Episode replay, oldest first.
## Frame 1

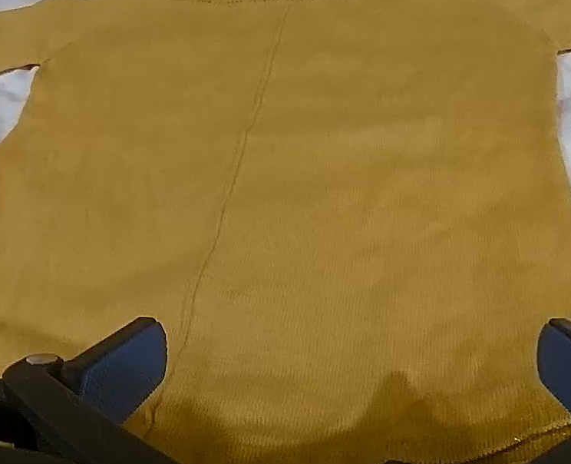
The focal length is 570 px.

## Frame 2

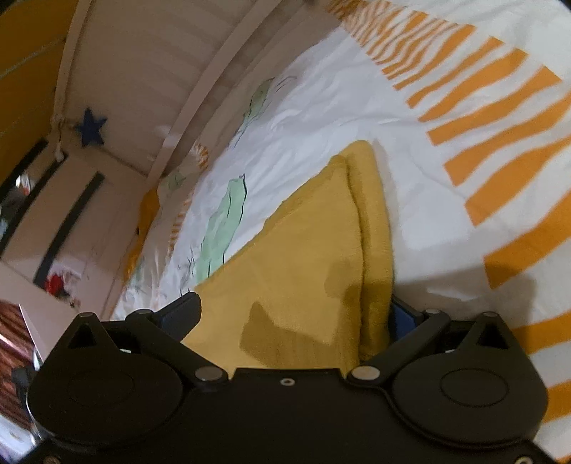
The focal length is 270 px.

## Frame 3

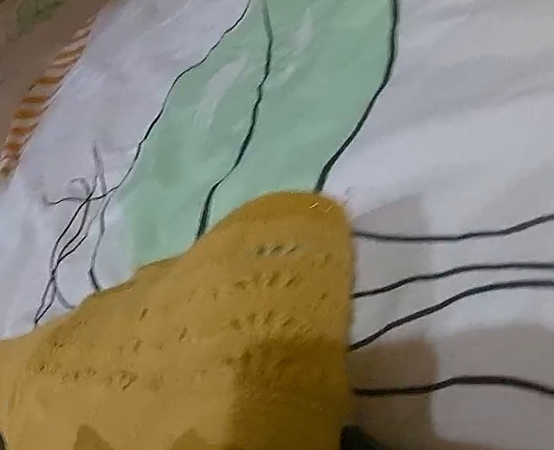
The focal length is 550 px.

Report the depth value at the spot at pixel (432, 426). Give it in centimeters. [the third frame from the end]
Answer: 19.4 cm
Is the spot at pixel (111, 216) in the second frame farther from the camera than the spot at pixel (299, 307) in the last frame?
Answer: Yep
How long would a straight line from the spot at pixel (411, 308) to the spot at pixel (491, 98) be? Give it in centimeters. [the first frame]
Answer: 15.4 cm
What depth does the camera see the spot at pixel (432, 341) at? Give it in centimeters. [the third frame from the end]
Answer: 21.9 cm
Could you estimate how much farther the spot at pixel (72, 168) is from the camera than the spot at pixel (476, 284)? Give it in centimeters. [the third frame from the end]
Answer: 10.2 cm
